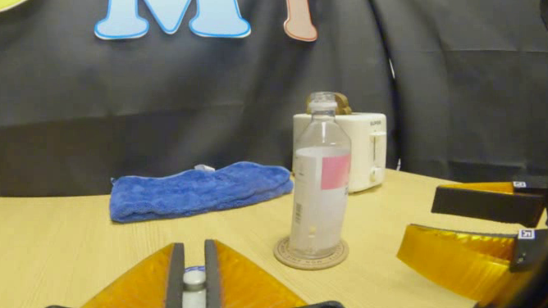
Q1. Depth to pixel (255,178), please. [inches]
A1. Somewhere near 22.4 inches.

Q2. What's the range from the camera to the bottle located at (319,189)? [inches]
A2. That's 10.7 inches.

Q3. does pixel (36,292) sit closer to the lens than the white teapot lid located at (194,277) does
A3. no

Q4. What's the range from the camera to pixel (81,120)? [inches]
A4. Its depth is about 17.1 inches.

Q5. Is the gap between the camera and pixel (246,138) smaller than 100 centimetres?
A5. yes

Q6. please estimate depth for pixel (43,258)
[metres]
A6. Depth: 0.214 metres.

